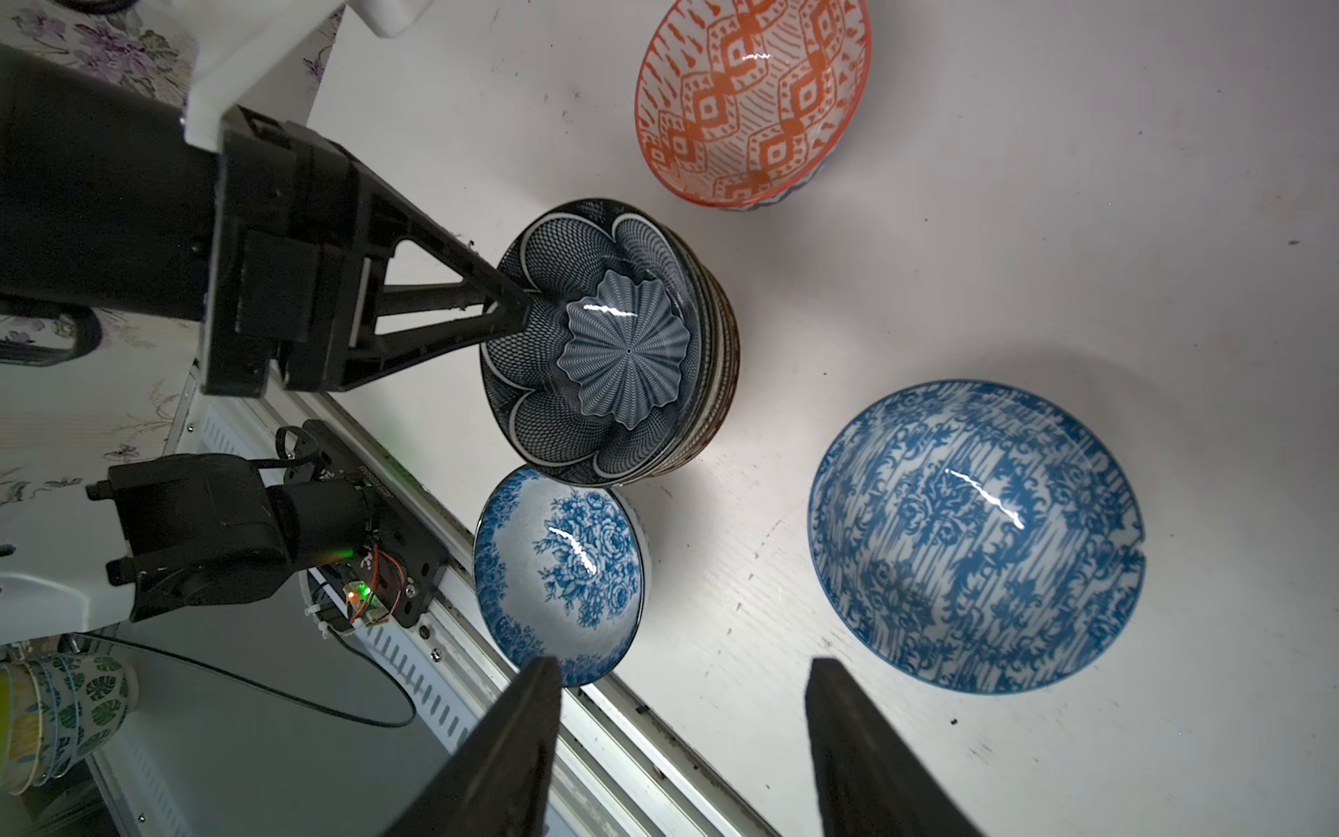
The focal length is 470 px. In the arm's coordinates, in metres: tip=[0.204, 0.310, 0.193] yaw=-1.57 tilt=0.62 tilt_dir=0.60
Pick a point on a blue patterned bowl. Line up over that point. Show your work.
Blue patterned bowl: pixel (597, 385)
Spot straight below the gripper: (797, 525)
Gap right in the image ≈ -0.091 m
Gap up in the image ≈ 0.070 m
Image right, in the arm's axes = (cos(yaw), sin(yaw)) = (cos(-1.57), sin(-1.57)) = (0.001, -1.000)
Image up, in the arm's axes = (-sin(yaw), cos(yaw)) = (1.000, 0.001)
Move = gap right * image right + gap up * image up = -0.091 * (0.001, -1.000) + 0.070 * (1.000, 0.001) = (0.070, 0.091) m
Goal = tip + move = (0.204, 0.310) + (0.070, 0.091) = (0.274, 0.401) m
Length of the move = sqrt(0.070^2 + 0.091^2) = 0.115 m
Lined up before the move (within 0.02 m)? 0.115 >= 0.02, so no
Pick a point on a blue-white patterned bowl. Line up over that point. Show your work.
Blue-white patterned bowl: pixel (978, 524)
Spot straight below the gripper: (797, 525)
Gap right in the image ≈ 0.086 m
Gap up in the image ≈ 0.008 m
Image right, in the arm's axes = (cos(yaw), sin(yaw)) = (cos(-1.57), sin(-1.57)) = (0.001, -1.000)
Image up, in the arm's axes = (-sin(yaw), cos(yaw)) = (1.000, 0.001)
Move = gap right * image right + gap up * image up = 0.086 * (0.001, -1.000) + 0.008 * (1.000, 0.001) = (0.008, -0.086) m
Goal = tip + move = (0.204, 0.310) + (0.008, -0.086) = (0.212, 0.224) m
Length of the move = sqrt(0.008^2 + (-0.086)^2) = 0.086 m
Lined up before the move (within 0.02 m)? 0.086 >= 0.02, so no
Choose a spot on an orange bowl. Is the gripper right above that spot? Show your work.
Orange bowl: pixel (755, 71)
Spot straight below the gripper: (797, 525)
Gap right in the image ≈ -0.021 m
Gap up in the image ≈ 0.241 m
Image right, in the arm's axes = (cos(yaw), sin(yaw)) = (cos(-1.57), sin(-1.57)) = (0.001, -1.000)
Image up, in the arm's axes = (-sin(yaw), cos(yaw)) = (1.000, 0.001)
Move = gap right * image right + gap up * image up = -0.021 * (0.001, -1.000) + 0.241 * (1.000, 0.001) = (0.241, 0.021) m
Goal = tip + move = (0.204, 0.310) + (0.241, 0.021) = (0.445, 0.331) m
Length of the move = sqrt(0.241^2 + 0.021^2) = 0.242 m
Lined up (within 0.02 m)? 0.242 >= 0.02, so no
